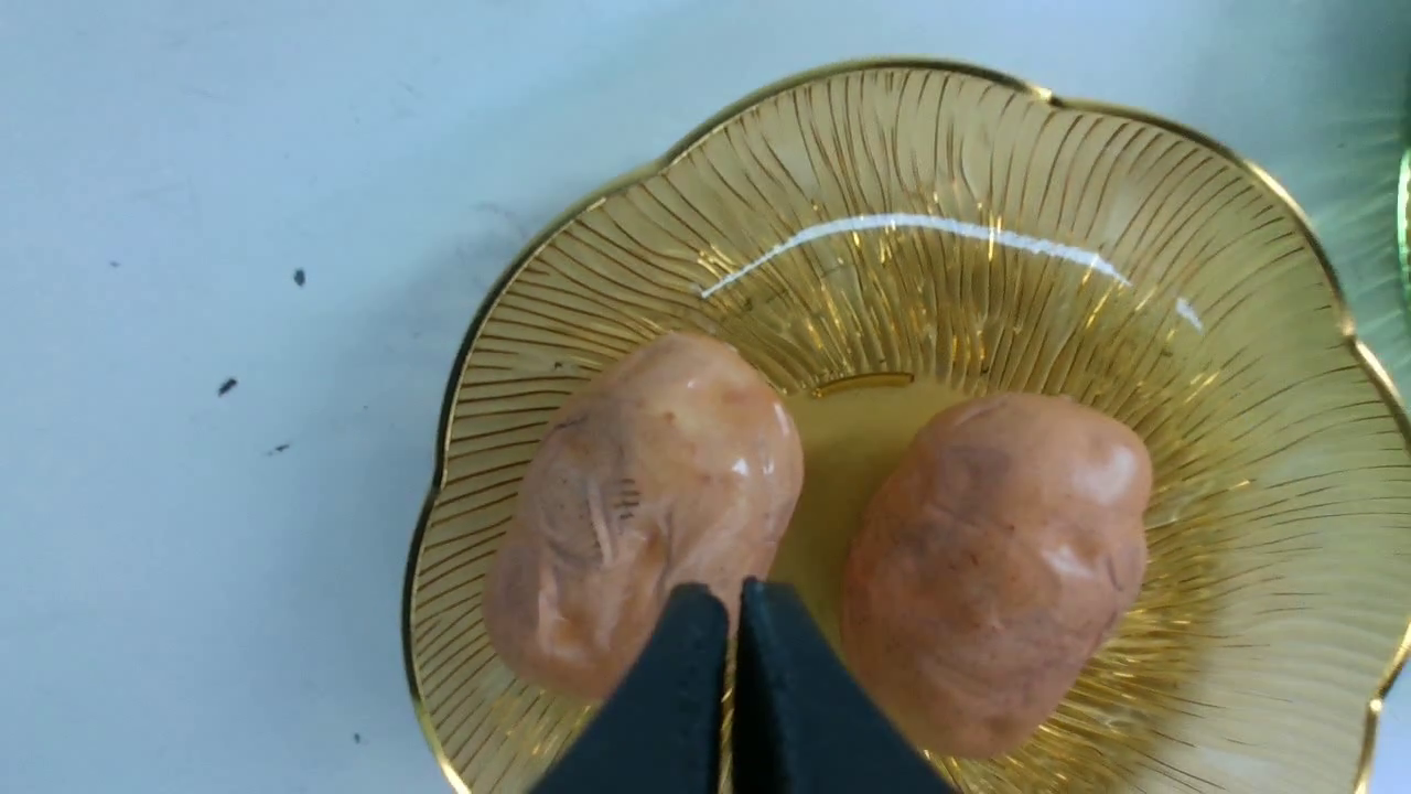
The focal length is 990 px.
Along its longest axis, the potatoes measures eight centimetres.
Edge to edge, the potatoes spans six centimetres.
From the lens, the potatoes is about twenty centimetres away.
